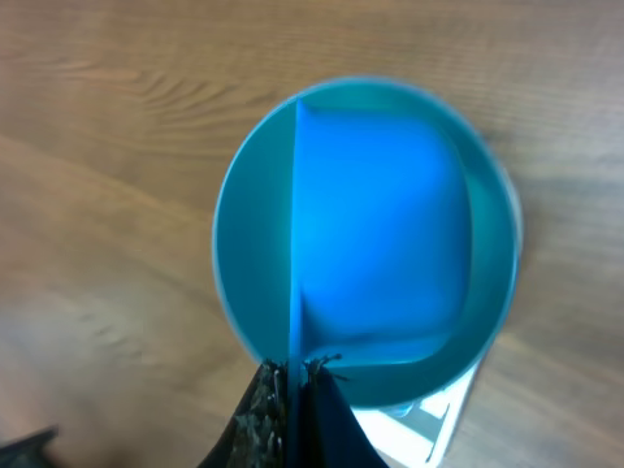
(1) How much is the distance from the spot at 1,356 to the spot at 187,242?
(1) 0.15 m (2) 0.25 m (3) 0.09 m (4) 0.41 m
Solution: 4
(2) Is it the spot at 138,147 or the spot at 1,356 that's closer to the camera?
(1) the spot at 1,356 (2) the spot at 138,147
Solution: 2
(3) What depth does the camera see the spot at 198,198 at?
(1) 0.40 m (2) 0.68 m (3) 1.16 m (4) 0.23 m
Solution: 1
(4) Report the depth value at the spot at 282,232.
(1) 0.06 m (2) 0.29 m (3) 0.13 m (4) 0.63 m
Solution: 2
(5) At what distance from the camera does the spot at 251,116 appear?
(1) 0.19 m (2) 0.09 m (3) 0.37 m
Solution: 3
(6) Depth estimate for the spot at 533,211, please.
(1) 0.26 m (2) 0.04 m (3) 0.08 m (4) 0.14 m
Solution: 1
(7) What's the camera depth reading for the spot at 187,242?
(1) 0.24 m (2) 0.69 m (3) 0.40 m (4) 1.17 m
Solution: 3
